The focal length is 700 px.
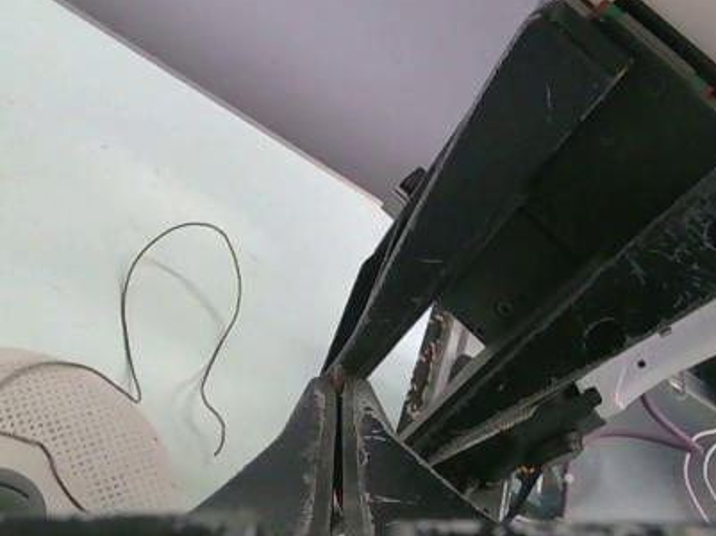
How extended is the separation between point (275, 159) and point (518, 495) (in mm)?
405

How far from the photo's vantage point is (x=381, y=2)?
707mm

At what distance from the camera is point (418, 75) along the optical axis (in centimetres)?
74.3

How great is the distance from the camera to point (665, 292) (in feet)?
0.483

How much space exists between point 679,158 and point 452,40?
1.990 feet

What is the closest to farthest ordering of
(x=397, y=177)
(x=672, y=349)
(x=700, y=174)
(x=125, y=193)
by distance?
(x=700, y=174) → (x=672, y=349) → (x=125, y=193) → (x=397, y=177)

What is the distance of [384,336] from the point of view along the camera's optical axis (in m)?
0.162

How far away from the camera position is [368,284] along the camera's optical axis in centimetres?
22.0

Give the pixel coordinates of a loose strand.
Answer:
[240, 283]

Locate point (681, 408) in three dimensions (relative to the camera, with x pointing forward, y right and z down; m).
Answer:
(0.798, 0.372, 0.161)

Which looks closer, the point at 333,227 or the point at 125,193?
the point at 125,193

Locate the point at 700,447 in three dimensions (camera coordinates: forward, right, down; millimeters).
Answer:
(773, 384, 201)

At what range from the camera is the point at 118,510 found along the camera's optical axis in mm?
372

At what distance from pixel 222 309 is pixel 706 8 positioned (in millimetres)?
480

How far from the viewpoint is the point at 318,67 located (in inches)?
30.07

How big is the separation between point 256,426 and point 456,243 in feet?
1.312

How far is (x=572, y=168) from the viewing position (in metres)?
0.154

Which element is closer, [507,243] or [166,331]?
[507,243]
